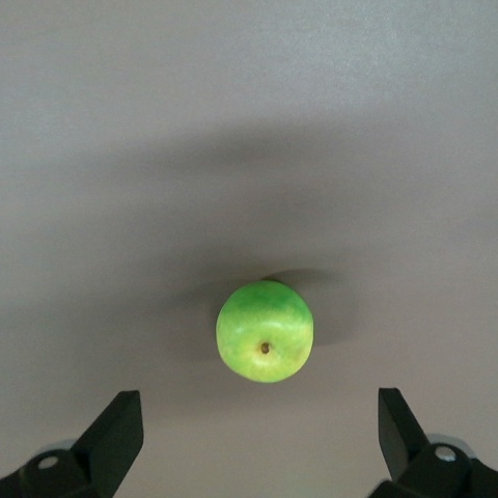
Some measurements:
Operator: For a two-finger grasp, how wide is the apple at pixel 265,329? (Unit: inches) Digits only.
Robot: 3.1
